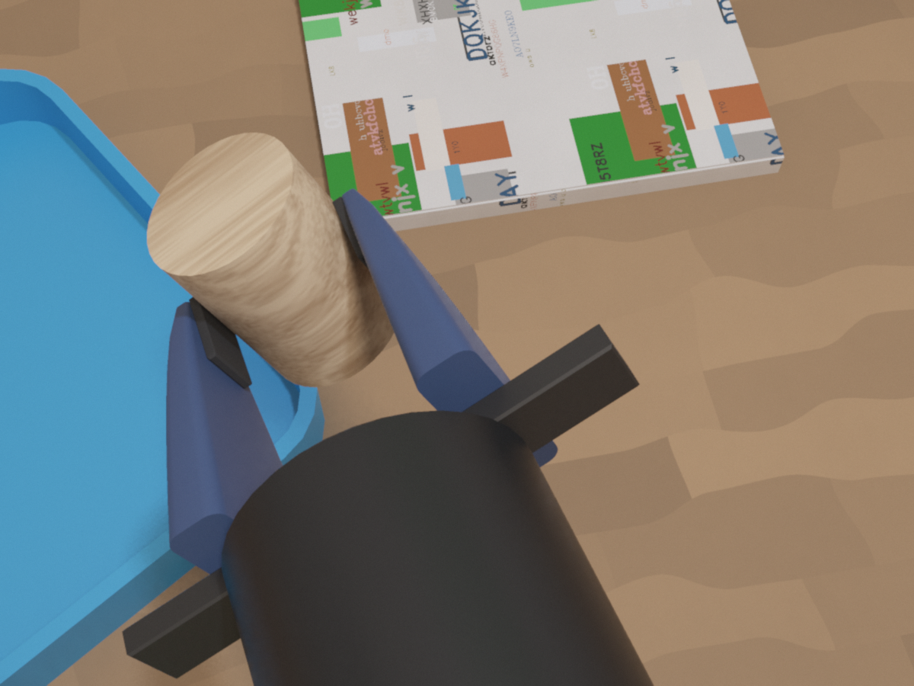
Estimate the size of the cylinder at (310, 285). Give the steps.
Actual size ~ 5.7 cm
Opposite edges: (181, 168), (381, 350)
Size in the image = sqrt((381 - 181)**2 + (350 - 168)**2) = 270 px
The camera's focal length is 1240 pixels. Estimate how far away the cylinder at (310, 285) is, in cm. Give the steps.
Depth = focal length * actual size / size in the image = 1240 * 5.7 / 270 = 26.2 cm
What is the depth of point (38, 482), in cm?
51.1
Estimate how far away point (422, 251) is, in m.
0.563
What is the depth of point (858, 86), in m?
0.605
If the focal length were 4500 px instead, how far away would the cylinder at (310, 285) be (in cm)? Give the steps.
Depth = focal length * actual size / size in the image = 4500 * 5.7 / 270 = 95.0 cm
